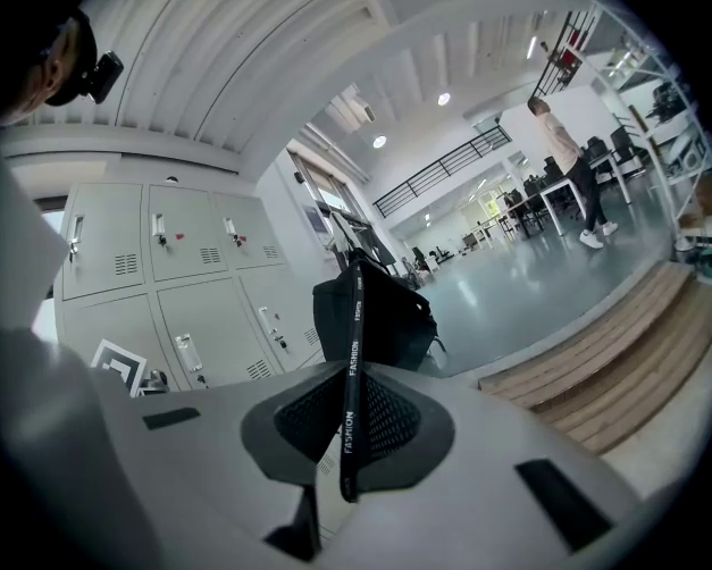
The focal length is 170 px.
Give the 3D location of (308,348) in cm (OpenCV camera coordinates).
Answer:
(-20.8, 27.6, 71.5)

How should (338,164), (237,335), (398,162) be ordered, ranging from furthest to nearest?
1. (398,162)
2. (338,164)
3. (237,335)

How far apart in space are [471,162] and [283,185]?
607.0 centimetres

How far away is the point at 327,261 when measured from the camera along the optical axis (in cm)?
203.6

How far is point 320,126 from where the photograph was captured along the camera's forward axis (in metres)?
3.60

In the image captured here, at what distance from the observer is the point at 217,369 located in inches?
15.56

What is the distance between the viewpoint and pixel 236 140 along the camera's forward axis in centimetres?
115.6

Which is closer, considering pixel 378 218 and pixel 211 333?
pixel 211 333

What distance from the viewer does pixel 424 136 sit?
4.64m

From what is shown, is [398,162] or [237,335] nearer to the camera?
[237,335]

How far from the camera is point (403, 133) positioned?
15.792 feet

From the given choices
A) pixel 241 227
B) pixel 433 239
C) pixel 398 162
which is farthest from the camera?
pixel 433 239

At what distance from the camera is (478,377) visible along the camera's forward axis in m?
0.96

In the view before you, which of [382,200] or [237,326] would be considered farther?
[382,200]

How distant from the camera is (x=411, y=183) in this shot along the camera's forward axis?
18.342 feet

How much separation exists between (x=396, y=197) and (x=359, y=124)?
2873mm

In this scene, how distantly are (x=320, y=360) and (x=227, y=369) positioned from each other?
0.40 metres

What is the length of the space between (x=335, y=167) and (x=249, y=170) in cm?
421.9

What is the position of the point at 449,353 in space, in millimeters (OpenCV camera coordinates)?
(824, 612, 1363)

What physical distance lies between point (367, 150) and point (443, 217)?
377.3cm

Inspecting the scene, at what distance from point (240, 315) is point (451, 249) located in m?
7.13

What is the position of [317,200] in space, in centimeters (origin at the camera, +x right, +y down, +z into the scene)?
(-77.1, -168.8, 317.9)

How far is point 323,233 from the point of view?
2.18 m
